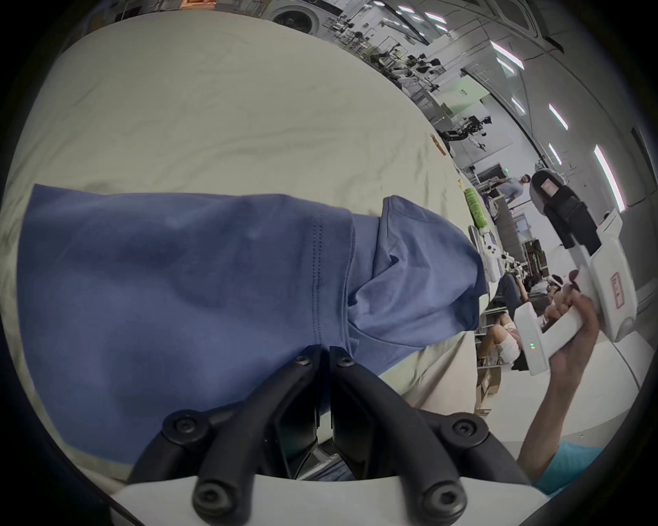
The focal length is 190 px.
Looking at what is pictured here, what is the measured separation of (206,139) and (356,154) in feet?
0.556

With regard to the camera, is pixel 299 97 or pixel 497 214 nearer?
pixel 299 97

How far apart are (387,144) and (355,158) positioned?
0.125m

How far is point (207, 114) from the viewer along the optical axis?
113 millimetres

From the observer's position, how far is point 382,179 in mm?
231

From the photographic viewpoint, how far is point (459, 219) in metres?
0.407

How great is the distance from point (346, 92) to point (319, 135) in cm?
21.0

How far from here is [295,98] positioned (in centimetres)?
18.3

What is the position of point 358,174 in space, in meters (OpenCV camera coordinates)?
(0.032, -0.100, 0.202)

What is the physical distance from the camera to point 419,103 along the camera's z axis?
435.8 centimetres

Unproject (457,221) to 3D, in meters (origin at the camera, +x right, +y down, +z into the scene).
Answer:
(0.300, -0.099, 0.387)

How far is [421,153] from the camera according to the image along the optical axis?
0.387 meters

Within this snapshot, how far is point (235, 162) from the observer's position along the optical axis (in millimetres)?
124

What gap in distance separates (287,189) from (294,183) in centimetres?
1.1

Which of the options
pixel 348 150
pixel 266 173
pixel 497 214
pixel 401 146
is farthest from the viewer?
pixel 497 214

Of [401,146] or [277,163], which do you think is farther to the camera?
[401,146]

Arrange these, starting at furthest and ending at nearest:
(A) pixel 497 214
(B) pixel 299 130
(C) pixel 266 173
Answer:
1. (A) pixel 497 214
2. (B) pixel 299 130
3. (C) pixel 266 173

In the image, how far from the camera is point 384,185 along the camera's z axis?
0.228m

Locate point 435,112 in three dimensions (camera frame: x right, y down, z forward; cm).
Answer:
(306.7, -437.0, 392.8)

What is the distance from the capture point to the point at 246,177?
0.126 meters

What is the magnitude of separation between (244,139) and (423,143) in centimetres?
52.2

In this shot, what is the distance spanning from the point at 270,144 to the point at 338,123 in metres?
0.127

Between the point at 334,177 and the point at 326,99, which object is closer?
the point at 334,177
